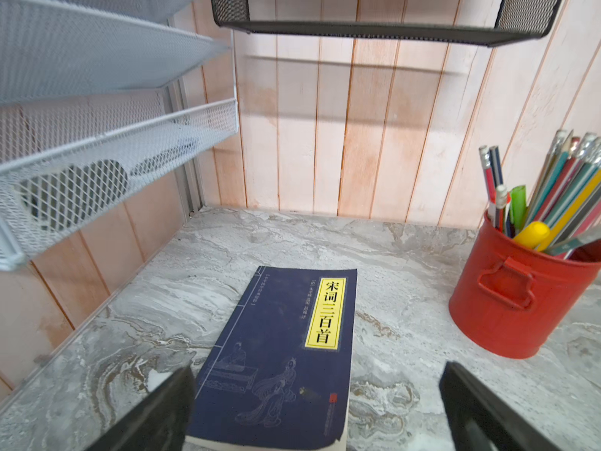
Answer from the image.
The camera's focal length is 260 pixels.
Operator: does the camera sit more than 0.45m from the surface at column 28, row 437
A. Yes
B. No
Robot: B
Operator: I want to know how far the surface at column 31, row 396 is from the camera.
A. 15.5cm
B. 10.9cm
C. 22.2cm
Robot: C
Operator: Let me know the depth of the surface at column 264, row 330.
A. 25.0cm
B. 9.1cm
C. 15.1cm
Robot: A
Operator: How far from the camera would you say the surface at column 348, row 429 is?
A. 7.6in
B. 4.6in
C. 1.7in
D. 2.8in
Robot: A
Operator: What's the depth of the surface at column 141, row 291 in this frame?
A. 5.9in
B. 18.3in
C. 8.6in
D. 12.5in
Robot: D
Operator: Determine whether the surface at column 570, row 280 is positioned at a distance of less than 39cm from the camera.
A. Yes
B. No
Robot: A
